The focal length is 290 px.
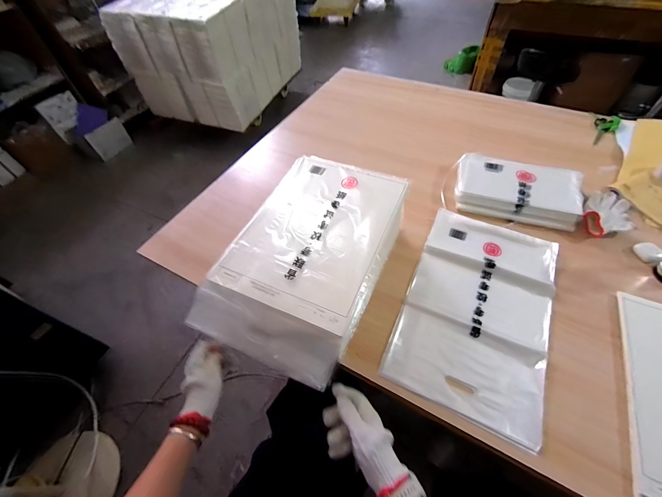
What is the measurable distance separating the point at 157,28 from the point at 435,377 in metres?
2.473

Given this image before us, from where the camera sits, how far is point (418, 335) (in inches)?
23.70

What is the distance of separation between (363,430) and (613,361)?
0.507 metres

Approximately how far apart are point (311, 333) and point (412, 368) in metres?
0.238

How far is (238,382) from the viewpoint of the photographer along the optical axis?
4.312 ft

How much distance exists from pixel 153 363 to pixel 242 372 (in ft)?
1.927

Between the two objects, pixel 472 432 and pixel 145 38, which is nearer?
pixel 472 432

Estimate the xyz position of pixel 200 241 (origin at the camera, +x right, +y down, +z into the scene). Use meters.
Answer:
(-0.415, -0.021, 0.927)

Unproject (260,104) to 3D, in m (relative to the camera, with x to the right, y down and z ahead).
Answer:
(-0.574, -1.177, 2.376)

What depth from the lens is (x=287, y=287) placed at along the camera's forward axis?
497mm

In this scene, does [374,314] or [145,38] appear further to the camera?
[145,38]

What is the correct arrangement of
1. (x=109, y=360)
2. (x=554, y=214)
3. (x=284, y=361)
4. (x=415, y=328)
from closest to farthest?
(x=284, y=361) < (x=415, y=328) < (x=554, y=214) < (x=109, y=360)

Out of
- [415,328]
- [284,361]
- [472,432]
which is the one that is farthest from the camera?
[415,328]

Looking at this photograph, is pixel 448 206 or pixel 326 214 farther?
pixel 448 206

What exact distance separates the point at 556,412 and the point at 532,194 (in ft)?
1.703

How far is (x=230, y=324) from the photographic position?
1.589ft

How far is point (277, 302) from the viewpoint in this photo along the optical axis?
0.476m

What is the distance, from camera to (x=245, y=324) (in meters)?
0.478

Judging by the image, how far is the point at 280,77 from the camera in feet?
8.024

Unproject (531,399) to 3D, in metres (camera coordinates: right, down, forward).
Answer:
(0.359, 0.269, 0.520)

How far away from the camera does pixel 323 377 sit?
1.450ft

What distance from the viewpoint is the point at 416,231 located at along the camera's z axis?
0.769 meters

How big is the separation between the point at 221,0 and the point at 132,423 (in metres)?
2.401
